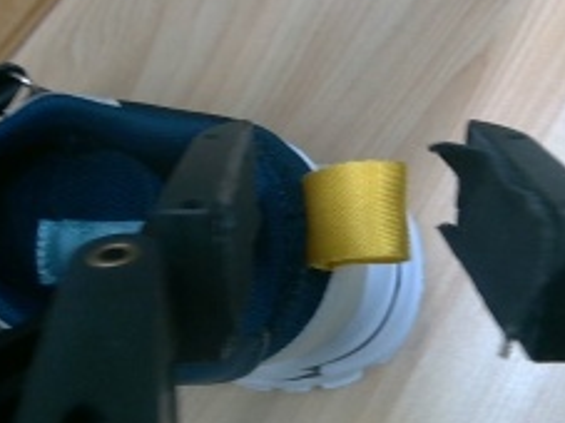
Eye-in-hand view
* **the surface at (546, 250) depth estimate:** 76 mm
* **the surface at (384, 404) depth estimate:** 194 mm
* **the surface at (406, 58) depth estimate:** 225 mm
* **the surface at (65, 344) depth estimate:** 62 mm
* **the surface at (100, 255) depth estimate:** 77 mm
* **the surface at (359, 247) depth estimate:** 105 mm
